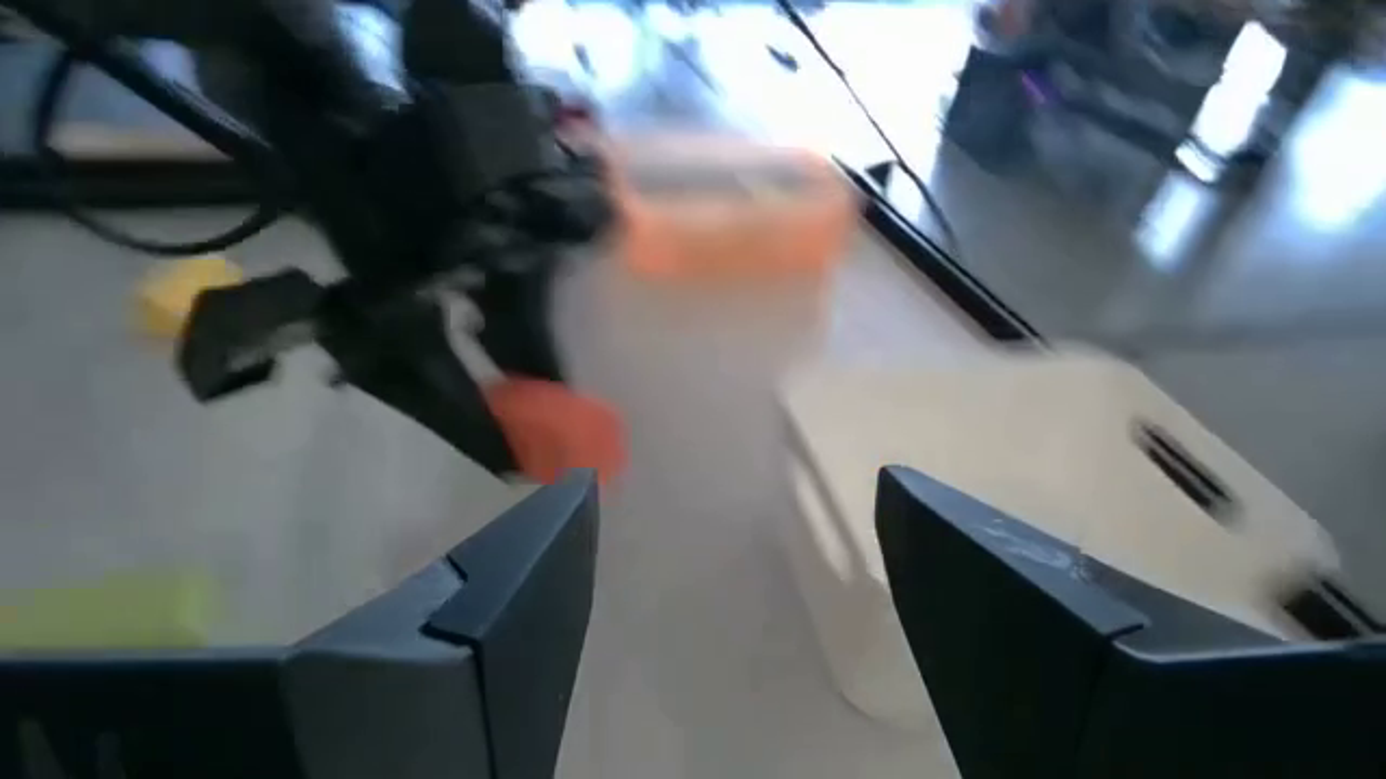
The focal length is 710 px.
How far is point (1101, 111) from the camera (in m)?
3.172
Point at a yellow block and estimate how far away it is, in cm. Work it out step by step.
Position in the image: (185, 273)
Edges: (139, 325), (220, 256)
Size in the image = √((220 - 139)² + (325 - 256)²) = 106 px
Real size ≈ 6.6 cm
Distance from the camera = focal length · real size / size in the image = 710 · 6.6 / 106 = 44.2 cm
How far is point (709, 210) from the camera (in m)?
0.506
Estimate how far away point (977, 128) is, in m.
3.187
